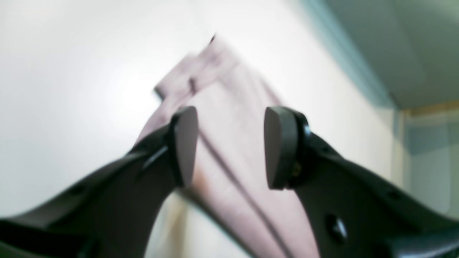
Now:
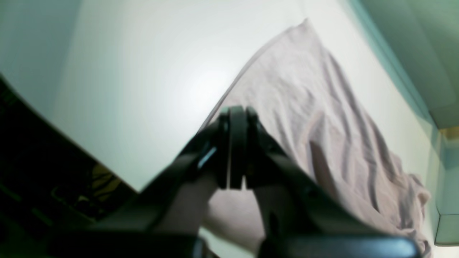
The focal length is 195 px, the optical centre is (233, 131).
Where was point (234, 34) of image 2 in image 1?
[33, 129]
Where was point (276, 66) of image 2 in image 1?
hidden
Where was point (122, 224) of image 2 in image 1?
on the gripper
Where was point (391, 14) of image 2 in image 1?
out of view
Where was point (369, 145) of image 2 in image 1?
hidden
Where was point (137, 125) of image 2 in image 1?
out of view
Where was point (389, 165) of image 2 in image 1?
hidden
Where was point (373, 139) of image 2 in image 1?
hidden
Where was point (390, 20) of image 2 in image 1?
out of view
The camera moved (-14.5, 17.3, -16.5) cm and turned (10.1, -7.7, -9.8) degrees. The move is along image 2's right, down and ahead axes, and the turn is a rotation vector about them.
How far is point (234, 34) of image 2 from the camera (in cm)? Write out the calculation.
In image 1: (33, 129)
Lens distortion: small
Without the rotation = (33, 129) rotated by (-10.1, 7.7, 9.8) degrees = (81, 133)
Parallax in x = 81 - 234 = -153 px
Pixels from centre = 81 - 233 = -152 px
Depth = (focal length · move right - pixels from centre · move ahead) / parallax = (195 · (-14.5) - (-152) · (-16.5)) / (-153) = (-2827.5 - 2508) / (-153) = -5335.5 / (-153) = 34.9 cm
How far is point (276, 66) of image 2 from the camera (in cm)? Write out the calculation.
In image 1: hidden, so can't triangulate
Depth by eye ≈ 37.0 cm
